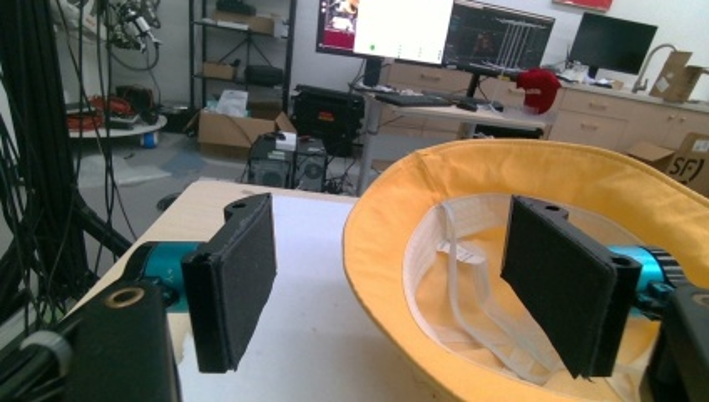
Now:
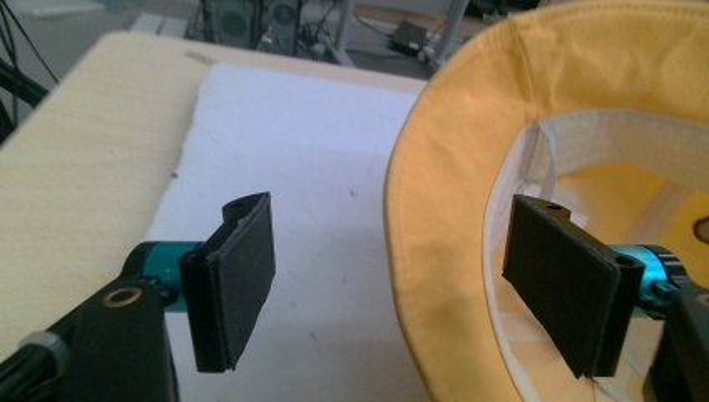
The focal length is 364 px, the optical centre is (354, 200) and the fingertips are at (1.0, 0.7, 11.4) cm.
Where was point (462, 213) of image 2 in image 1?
[389, 242]
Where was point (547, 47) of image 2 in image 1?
[437, 163]
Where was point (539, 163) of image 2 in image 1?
[448, 227]
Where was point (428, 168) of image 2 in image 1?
[370, 219]
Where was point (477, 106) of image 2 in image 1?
[401, 193]
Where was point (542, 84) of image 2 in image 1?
[439, 182]
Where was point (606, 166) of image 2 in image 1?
[497, 229]
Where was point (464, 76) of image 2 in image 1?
[392, 179]
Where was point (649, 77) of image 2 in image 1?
[496, 175]
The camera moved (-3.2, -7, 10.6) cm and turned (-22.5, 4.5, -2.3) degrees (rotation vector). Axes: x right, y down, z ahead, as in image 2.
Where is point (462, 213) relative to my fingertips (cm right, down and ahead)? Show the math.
Same point in image 1: (389, 242)
Lens distortion: small
With the camera's turn undone = (389, 242) rotated by (22.5, -4.5, 2.3) degrees = (362, 97)
Shift in y = 97 - 213 = -116 px
Pixels from centre = 97 - 200 = -103 px
Depth = (focal length * move down - pixels from centre * move ahead) / shift = (364 * (-7) - (-103) * 10.6) / (-116) = (-2548 - (-1091.8)) / (-116) = -1456.2 / (-116) = 12.6 cm
Right of the camera = (x - centre x) * depth / focal length = (462 - 354) * 12.6 / 364 = 3.7 cm
Down from the camera = (y - centre y) * depth / focal length = (213 - 200) * 12.6 / 364 = 0.4 cm
From the fingertips = (right, down, depth) - fingertips = (3.7, 0.4, 12.6) - (1.0, 0.7, 11.4) = (2.7, -0.3, 1.2) cm
Is that point where the fingertips would close? maybe
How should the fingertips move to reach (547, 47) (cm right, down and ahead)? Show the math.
Same point in image 1: (437, 163)
Lens distortion: small
With the camera's turn undone = (437, 163) rotated by (22.5, -4.5, 2.3) degrees = (420, 9)
Shift in x = 420 - 547 = -127 px
Pixels from centre = 420 - 354 = 66 px
Depth = (focal length * move right - pixels from centre * move ahead) / shift = (364 * (-3.2) - 66 * 10.6) / (-127) = (-1164.8 - 699.6) / (-127) = -1864.4 / (-127) = 14.7 cm
Right of the camera = (x - centre x) * depth / focal length = (547 - 354) * 14.7 / 364 = 7.8 cm
Down from the camera = (y - centre y) * depth / focal length = (47 - 200) * 14.7 / 364 = -6.2 cm
From the fingertips = (right, down, depth) - fingertips = (7.8, -6.2, 14.7) - (1.0, 0.7, 11.4) = (6.8, -6.9, 3.3) cm
Is that point where the fingertips would close? no
